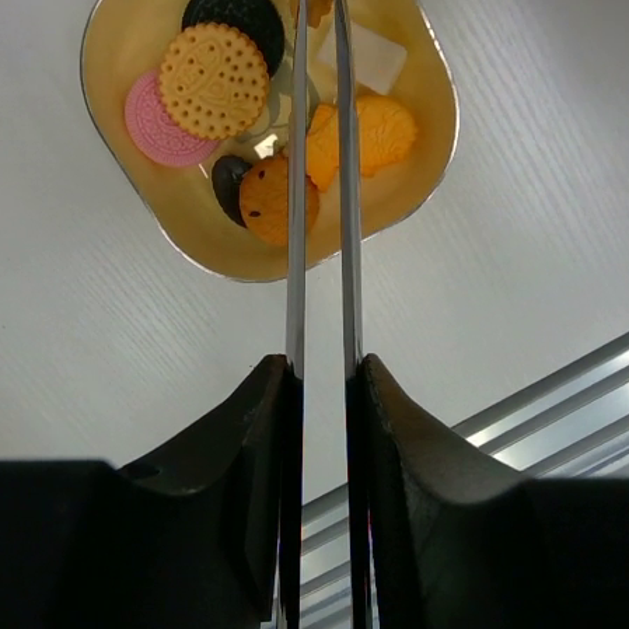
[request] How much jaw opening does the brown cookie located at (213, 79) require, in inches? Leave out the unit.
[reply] 1.8
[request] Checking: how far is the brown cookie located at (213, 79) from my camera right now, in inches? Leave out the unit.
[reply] 9.3
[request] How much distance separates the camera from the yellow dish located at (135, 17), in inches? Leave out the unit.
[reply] 9.1
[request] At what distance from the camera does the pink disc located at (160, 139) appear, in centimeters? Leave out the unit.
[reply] 25.1
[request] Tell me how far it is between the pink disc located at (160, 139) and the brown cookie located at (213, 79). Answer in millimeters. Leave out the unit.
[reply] 38
